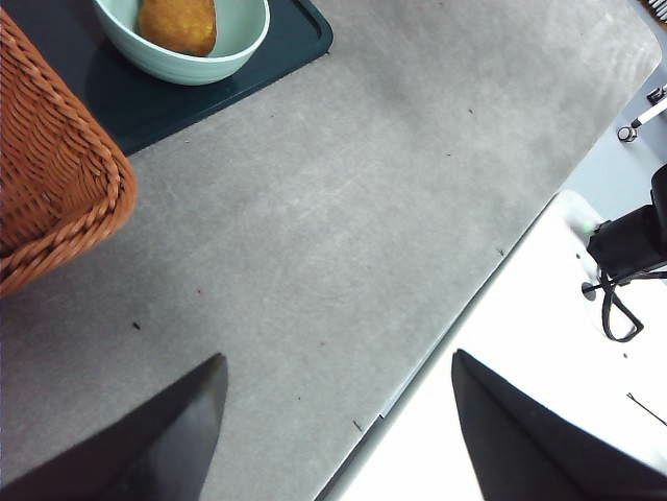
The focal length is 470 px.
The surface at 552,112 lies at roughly 22.4 in from the camera.
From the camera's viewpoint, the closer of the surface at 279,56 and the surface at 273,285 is the surface at 273,285.
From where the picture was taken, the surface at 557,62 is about 24.2 in away.
